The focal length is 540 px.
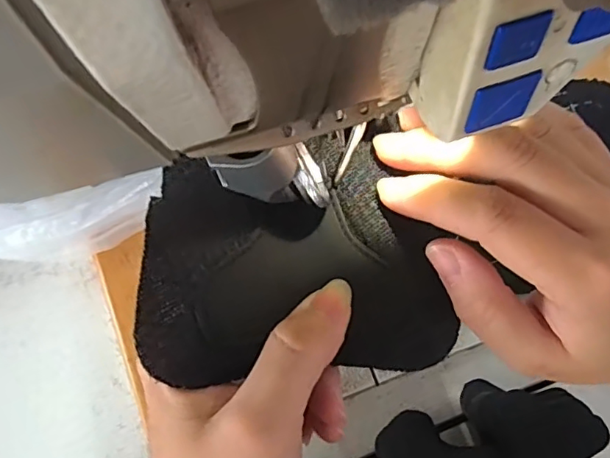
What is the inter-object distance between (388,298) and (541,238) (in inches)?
2.31

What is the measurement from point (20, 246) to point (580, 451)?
358 mm

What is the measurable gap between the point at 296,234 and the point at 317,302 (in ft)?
0.082

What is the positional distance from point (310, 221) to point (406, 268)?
37 mm

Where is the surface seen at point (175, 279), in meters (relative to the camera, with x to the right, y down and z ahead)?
(-0.036, 0.017, 0.173)

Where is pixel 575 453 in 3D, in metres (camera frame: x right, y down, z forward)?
(0.157, 0.130, 0.275)

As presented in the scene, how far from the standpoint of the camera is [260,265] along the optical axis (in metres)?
0.186

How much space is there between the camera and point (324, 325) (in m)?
0.173

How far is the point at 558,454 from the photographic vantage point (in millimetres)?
277

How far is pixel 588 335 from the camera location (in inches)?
6.31

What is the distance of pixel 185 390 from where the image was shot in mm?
173

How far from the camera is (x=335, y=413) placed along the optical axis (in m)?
0.185

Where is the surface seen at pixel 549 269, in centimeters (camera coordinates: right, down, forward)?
(7.4, 1.2, 15.3)

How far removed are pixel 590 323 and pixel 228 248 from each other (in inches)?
4.68

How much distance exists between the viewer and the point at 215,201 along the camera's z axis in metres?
0.185

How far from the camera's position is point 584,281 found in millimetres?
149

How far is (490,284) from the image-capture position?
170 millimetres
